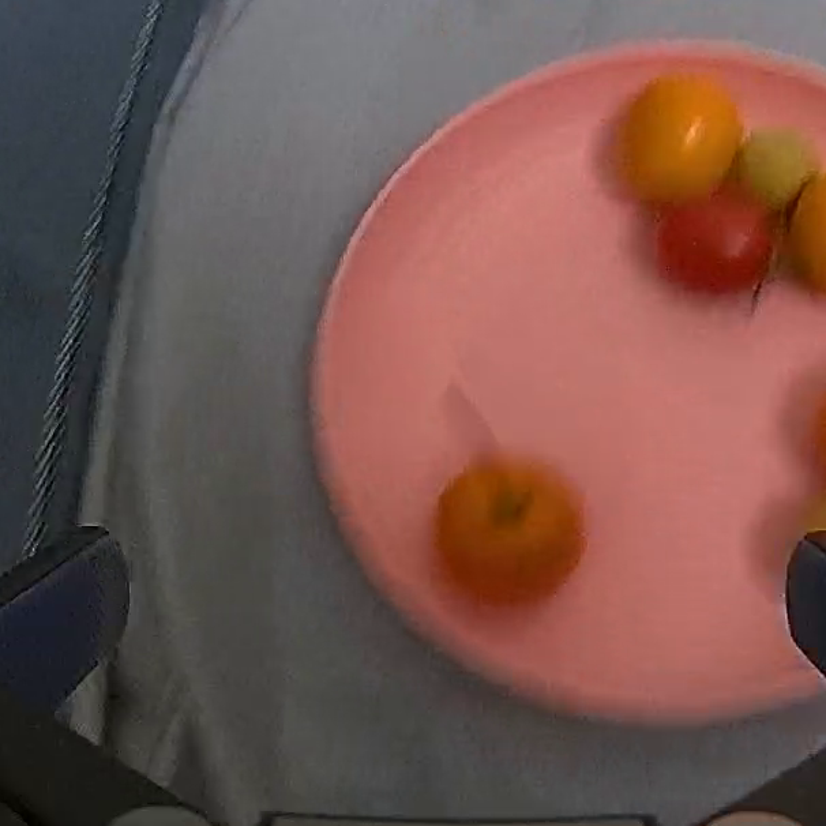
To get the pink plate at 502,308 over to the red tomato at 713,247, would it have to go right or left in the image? Right
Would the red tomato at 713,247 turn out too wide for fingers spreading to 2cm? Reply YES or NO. YES
